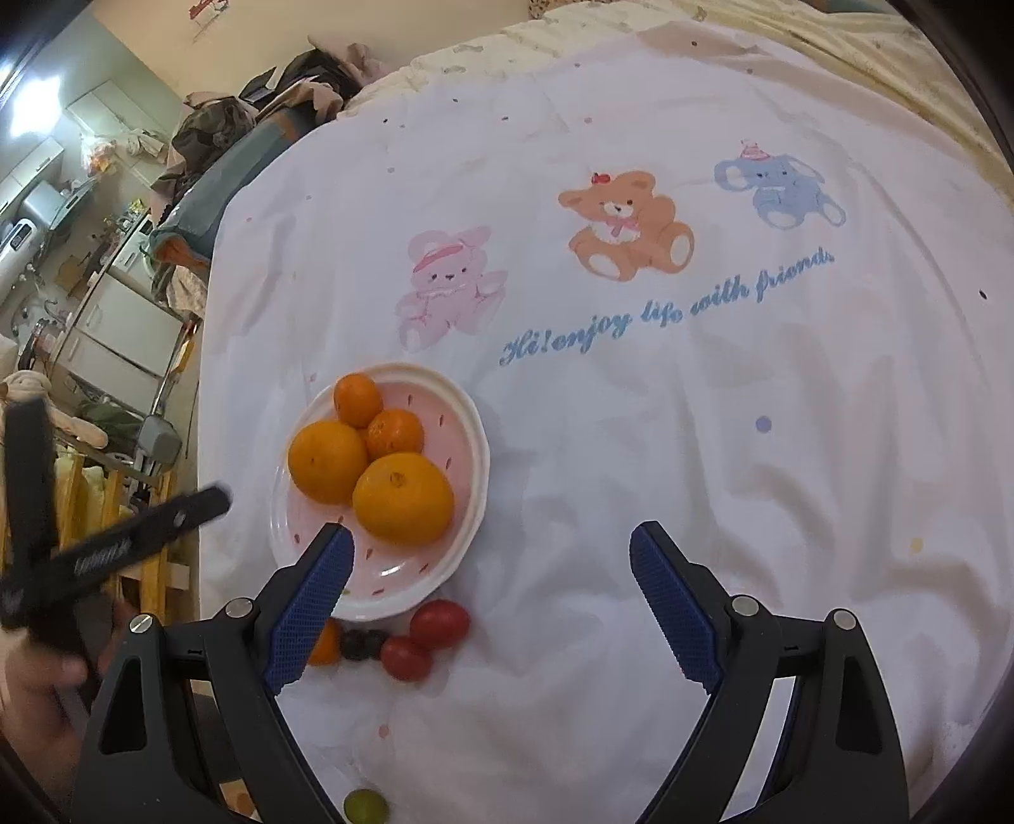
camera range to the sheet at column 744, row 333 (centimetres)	20.8
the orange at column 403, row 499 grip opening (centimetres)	6.0
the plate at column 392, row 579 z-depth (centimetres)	24.6
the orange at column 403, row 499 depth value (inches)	8.6
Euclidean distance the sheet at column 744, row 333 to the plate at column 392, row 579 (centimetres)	28.5
